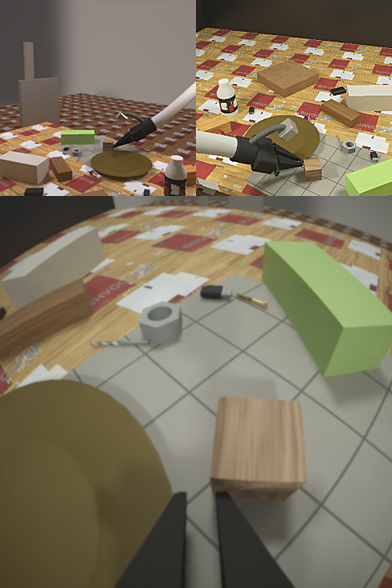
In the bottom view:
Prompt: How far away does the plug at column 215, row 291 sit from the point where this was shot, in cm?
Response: Roughly 21.5 centimeters.

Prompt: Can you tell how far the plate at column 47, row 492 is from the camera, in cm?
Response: Roughly 12.0 centimeters.

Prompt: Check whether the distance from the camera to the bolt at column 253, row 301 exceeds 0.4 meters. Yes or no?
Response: No.

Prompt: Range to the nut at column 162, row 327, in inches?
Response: Roughly 7.1 inches.

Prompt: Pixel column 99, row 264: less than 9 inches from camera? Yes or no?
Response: No.

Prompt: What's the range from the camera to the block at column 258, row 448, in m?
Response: Roughly 0.093 meters.

